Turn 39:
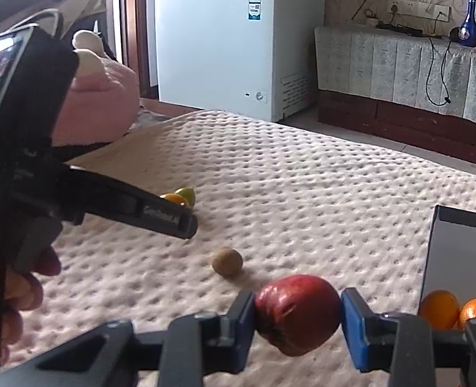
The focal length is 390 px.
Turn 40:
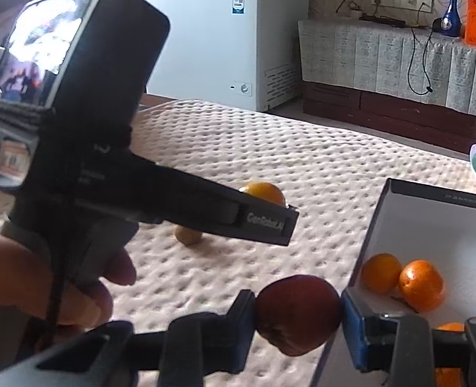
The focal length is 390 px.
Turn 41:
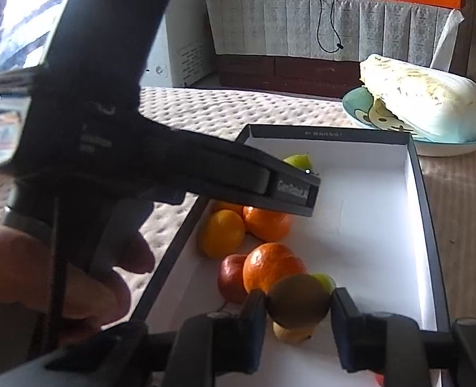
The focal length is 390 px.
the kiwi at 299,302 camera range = 12.6cm
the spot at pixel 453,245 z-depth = 29.1cm
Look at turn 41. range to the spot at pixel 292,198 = 15.6cm
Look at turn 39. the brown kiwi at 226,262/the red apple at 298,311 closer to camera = the red apple
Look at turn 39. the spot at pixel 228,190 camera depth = 47.4cm
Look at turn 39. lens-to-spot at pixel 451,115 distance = 156.5cm
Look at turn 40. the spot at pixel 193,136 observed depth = 61.1cm
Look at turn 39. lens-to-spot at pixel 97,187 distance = 18.4cm
